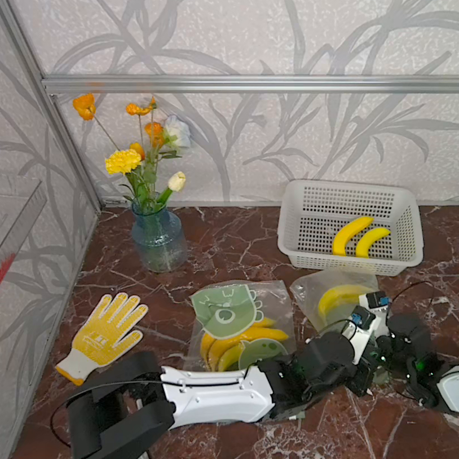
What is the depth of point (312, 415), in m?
0.85
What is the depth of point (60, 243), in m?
1.09
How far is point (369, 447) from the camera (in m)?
0.81
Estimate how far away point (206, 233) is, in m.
1.17
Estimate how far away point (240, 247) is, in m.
1.14
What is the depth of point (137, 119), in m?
0.95
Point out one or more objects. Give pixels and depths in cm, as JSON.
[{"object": "blue glass vase", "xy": [158, 239], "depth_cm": 100.2}, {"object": "yellow work glove", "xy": [109, 333], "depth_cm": 95.8}, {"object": "artificial flower bouquet", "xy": [138, 163], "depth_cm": 88.1}]
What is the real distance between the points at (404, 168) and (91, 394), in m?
0.99
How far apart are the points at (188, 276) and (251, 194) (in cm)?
32.5
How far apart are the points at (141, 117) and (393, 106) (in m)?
0.61
